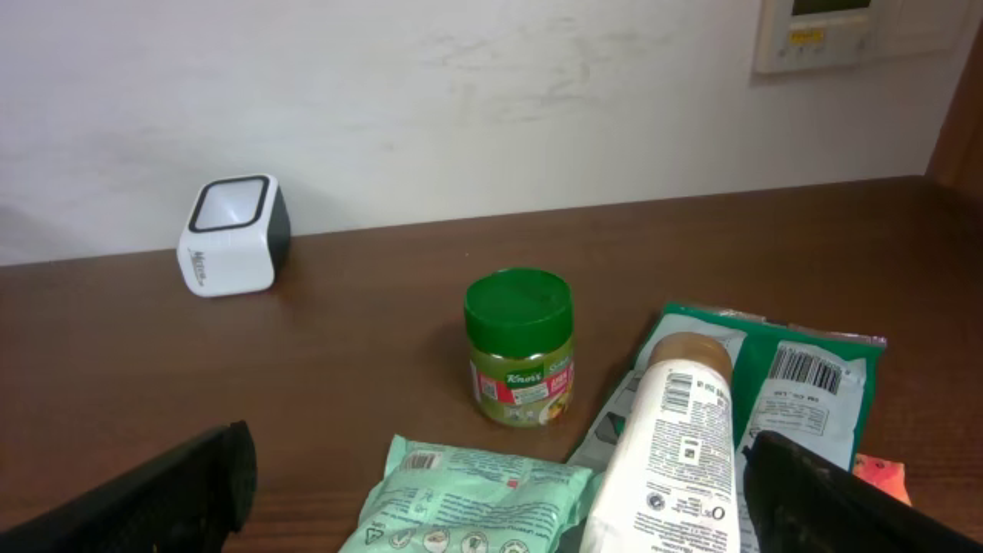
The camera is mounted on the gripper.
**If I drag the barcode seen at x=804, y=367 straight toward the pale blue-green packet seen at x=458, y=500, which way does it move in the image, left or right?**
left

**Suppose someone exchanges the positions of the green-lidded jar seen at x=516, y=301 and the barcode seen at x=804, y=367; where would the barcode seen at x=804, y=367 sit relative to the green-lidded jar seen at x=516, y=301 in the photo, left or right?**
left

